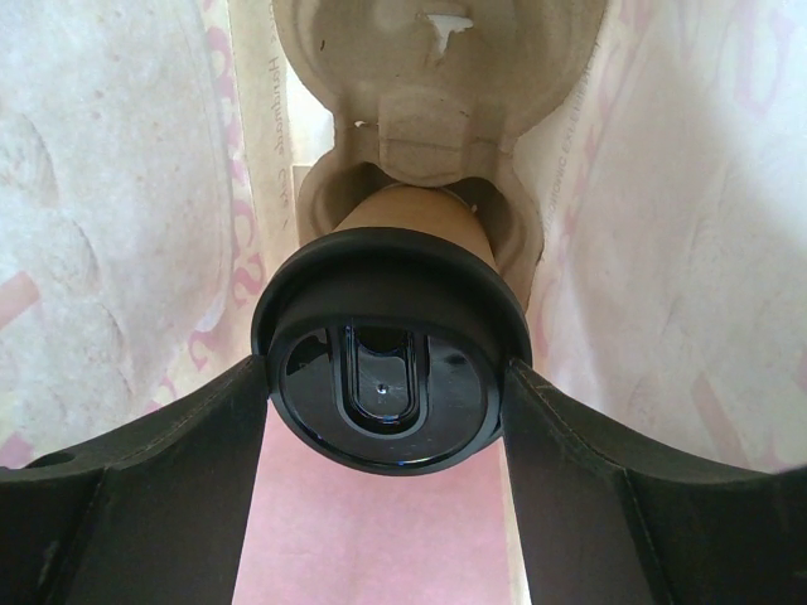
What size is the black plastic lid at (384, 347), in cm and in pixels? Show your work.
True size ≈ 7.5 cm
Edges: (262, 296), (498, 396)
Size in the image = √((498 - 262)² + (396 - 296)²) = 256 px
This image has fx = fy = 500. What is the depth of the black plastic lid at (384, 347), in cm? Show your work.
Depth = focal length · true size / size in the image = 500 · 7.5 / 256 = 14.6 cm
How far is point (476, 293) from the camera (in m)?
0.14
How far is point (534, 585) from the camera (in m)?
0.11
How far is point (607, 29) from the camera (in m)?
0.18
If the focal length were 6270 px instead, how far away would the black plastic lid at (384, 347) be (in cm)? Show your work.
Depth = focal length · true size / size in the image = 6270 · 7.5 / 256 = 183.7 cm
